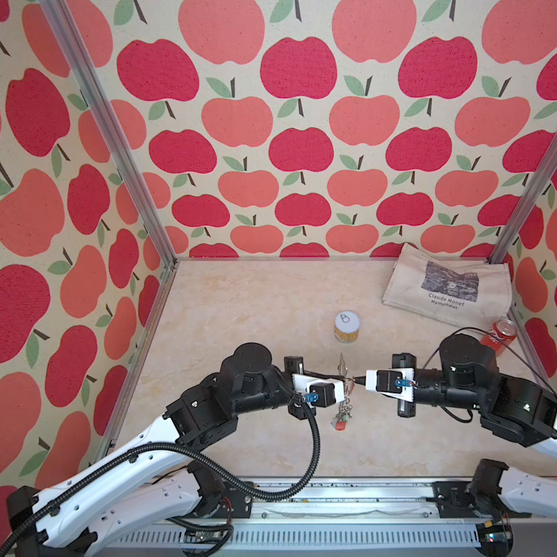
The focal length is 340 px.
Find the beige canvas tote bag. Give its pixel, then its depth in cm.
(469, 295), 102.1 cm
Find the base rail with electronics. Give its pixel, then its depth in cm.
(251, 517), 74.9 cm
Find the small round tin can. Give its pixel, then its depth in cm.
(347, 325), 99.4 cm
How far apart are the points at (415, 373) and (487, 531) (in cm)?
46.9
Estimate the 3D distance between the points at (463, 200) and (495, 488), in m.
0.820
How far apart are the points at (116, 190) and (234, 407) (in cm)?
78.0
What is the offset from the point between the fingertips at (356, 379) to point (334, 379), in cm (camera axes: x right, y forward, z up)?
-4.4, -8.5, 2.3
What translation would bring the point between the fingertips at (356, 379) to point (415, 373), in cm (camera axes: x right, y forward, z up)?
8.7, -6.6, 2.8
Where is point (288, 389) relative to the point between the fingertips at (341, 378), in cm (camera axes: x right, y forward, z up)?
-9.4, -7.3, 0.1
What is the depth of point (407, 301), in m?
1.079
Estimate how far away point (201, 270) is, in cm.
121.7
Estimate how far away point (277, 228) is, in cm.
118.9
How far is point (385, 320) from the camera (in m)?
1.075
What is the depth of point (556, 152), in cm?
93.3
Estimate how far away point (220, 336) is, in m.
1.035
